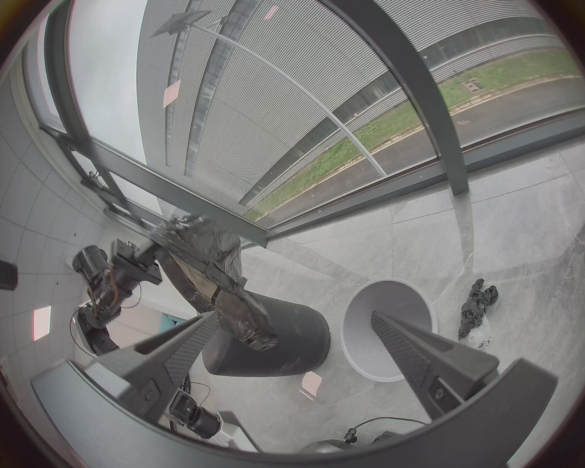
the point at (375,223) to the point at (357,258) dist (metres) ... 0.18
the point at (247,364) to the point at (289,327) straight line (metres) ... 0.18
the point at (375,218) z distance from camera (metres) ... 0.71
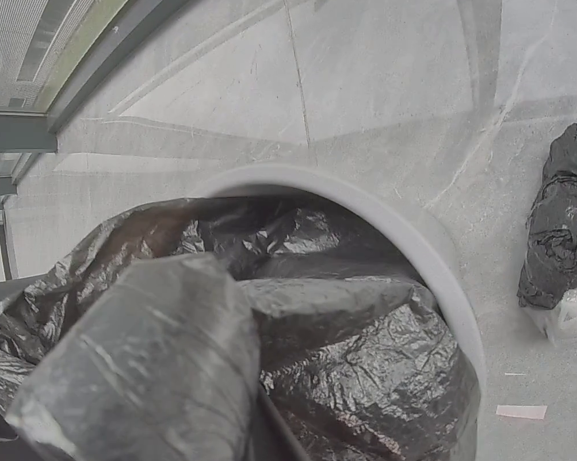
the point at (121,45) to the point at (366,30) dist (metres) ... 0.57
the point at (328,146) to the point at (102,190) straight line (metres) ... 0.70
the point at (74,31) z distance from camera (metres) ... 0.53
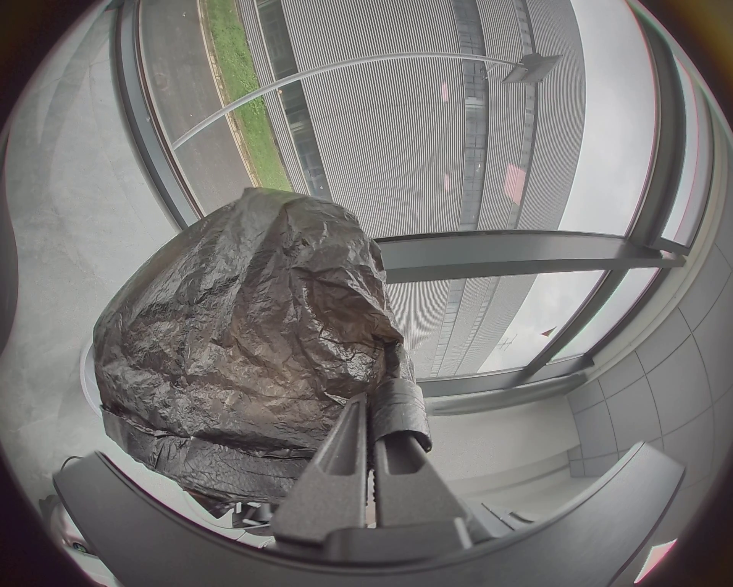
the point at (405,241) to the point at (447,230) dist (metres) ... 0.17
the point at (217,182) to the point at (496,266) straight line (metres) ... 0.96
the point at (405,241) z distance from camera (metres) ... 0.68
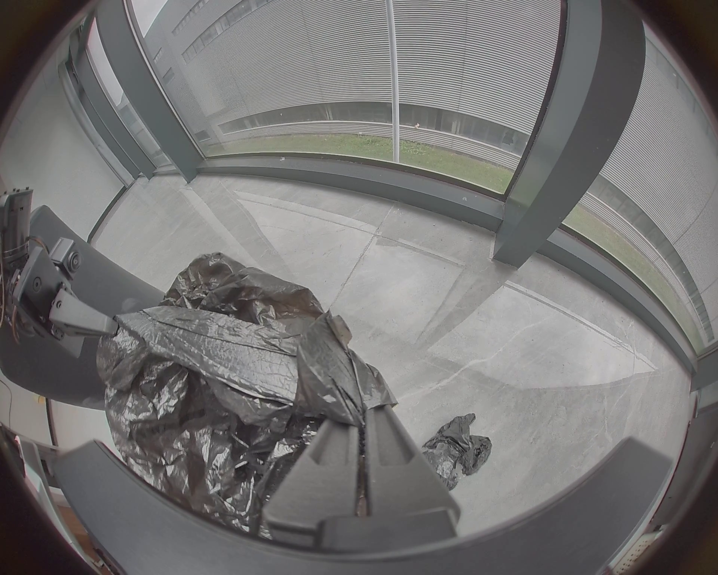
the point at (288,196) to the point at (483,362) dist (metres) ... 0.65
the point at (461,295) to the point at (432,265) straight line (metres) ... 0.08
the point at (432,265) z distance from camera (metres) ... 0.38
